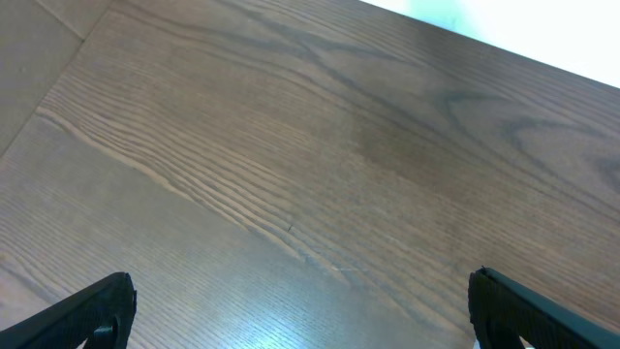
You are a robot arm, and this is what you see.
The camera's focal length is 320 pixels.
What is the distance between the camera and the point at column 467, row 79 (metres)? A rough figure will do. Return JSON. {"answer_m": 0.40}
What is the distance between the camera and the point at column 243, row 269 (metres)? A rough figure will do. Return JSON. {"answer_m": 0.37}
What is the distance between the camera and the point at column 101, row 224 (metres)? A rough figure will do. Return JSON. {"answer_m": 0.41}
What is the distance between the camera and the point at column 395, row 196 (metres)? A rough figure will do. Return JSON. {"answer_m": 0.38}
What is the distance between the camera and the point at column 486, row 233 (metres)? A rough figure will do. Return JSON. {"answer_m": 0.35}
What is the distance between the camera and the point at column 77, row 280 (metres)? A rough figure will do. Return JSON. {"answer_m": 0.39}
